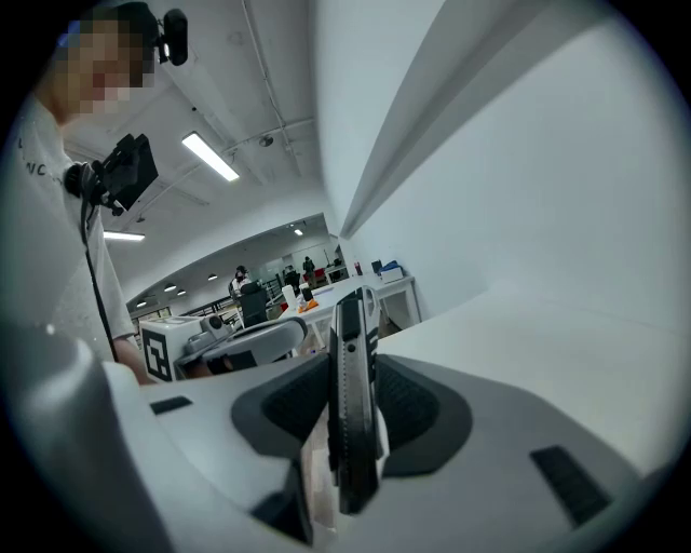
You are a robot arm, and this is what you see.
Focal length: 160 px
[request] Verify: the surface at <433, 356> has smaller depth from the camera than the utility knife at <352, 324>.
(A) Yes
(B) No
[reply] B
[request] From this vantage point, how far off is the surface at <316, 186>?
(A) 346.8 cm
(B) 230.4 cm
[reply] A
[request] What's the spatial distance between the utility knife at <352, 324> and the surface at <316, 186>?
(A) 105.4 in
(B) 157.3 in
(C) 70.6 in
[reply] B
